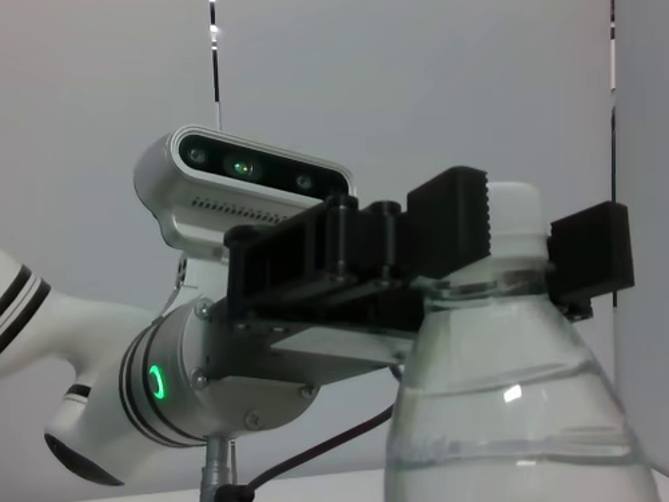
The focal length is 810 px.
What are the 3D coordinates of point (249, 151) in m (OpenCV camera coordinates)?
(-0.032, -0.038, 0.306)

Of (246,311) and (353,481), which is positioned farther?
(353,481)

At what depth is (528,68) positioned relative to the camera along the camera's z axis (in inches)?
31.85

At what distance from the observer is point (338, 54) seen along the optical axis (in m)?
0.781

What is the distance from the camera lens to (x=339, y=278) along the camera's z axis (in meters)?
0.149

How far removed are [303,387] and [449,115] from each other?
570 millimetres

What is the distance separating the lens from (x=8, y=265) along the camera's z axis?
410 mm

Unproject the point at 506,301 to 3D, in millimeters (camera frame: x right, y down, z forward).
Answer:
(33, 10, 157)

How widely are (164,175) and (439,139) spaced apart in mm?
543

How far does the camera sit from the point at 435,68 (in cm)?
79.6

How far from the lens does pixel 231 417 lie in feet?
0.873

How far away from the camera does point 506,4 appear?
79.8 centimetres

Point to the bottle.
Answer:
(522, 439)

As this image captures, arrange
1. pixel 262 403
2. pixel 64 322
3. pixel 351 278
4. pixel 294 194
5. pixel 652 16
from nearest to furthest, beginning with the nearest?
pixel 351 278
pixel 262 403
pixel 294 194
pixel 64 322
pixel 652 16

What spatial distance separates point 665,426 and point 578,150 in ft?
0.933

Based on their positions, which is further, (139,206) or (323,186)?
(139,206)

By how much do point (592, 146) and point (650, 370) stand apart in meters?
0.232

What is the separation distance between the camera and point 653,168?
30.66 inches
